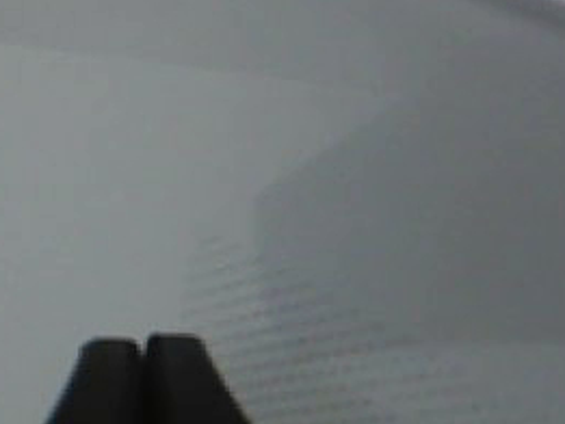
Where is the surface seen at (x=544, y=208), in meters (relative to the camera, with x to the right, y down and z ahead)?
(0.024, 0.000, 0.106)

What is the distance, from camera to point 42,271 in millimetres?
152

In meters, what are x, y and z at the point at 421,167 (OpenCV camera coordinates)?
(0.014, -0.005, 0.111)

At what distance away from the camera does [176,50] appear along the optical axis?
0.120 metres

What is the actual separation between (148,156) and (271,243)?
1.9 cm

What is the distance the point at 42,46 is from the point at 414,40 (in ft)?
0.166

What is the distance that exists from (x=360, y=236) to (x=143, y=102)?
3.0 cm

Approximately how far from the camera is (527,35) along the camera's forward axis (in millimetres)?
99

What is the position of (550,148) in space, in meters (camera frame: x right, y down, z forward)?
(0.024, -0.006, 0.103)

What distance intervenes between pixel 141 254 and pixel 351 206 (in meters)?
0.034

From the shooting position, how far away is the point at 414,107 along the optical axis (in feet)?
0.354

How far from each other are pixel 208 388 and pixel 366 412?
32 mm

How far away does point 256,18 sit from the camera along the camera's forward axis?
4.43 inches

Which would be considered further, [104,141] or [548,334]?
[104,141]

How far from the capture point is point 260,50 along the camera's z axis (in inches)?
4.49

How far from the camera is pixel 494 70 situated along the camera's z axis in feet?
0.334

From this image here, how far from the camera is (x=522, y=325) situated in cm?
11.4

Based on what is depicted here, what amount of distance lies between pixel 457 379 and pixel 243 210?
0.098ft

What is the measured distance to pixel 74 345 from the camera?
155mm
